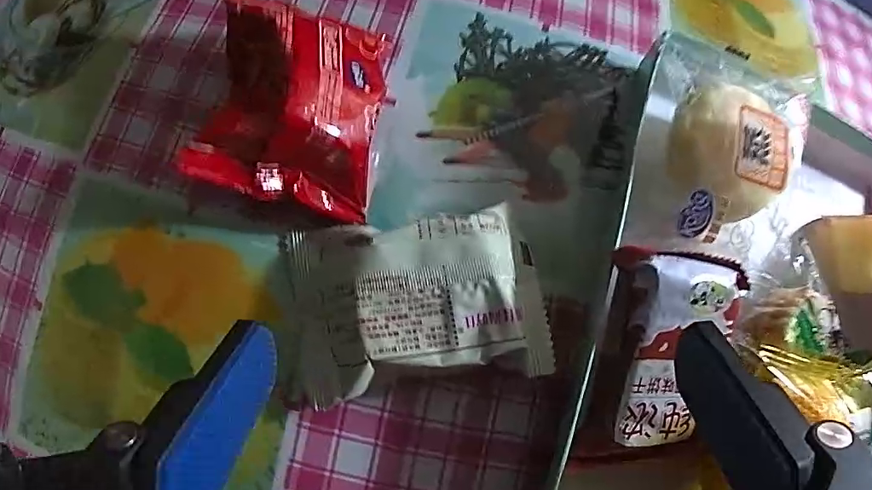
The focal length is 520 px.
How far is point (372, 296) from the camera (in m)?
0.167
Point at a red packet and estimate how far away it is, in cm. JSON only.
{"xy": [291, 133], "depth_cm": 16.2}
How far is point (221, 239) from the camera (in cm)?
18.2
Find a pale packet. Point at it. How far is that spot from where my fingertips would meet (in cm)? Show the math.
Where the fingertips would meet: pixel (470, 318), depth ≈ 13.1 cm
Pale packet: pixel (438, 291), depth ≈ 17.1 cm
Ahead = object depth − fingertip depth = 17.1 − 13.1 = 4.0 cm
Right of the fingertips ≈ -1.1 cm
Down from the fingertips ≈ 0.1 cm
Distance = √(ahead² + right² + down²) = √(4.0² + (-1.1)² + 0.1²) = 4.1 cm
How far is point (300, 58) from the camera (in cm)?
17.0
